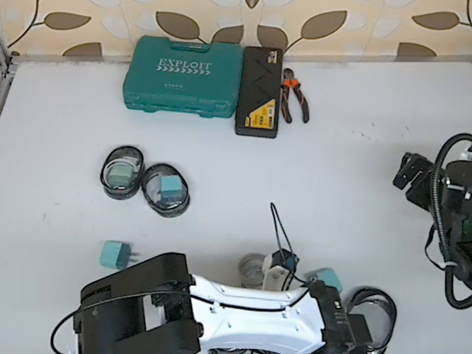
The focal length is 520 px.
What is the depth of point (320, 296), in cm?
59.8
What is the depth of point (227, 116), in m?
1.110
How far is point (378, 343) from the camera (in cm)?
80.8
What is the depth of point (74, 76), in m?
1.216
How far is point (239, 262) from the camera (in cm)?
91.1
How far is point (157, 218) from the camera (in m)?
0.976
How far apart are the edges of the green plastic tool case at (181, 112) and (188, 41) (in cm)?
19.6
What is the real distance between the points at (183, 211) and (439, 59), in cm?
73.6
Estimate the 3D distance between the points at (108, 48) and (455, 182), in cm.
83.1
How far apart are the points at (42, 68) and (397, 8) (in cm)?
82.5
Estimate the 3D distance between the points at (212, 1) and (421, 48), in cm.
51.9
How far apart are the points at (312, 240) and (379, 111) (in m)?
0.354
